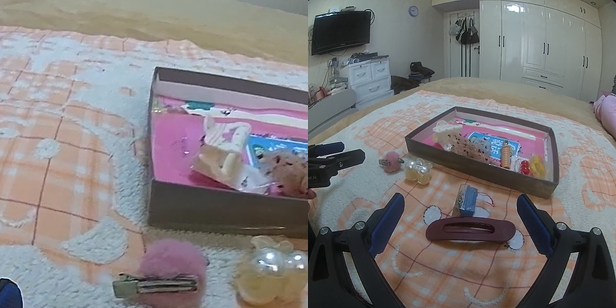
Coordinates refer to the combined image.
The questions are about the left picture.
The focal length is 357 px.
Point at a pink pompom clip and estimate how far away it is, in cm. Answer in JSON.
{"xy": [168, 283], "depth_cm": 18.2}
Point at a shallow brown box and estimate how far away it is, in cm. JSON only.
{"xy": [291, 223], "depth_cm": 25.0}
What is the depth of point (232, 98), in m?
0.427
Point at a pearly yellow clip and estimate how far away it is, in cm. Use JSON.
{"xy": [271, 277], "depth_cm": 19.0}
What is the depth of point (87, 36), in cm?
60.8
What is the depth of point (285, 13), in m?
1.542
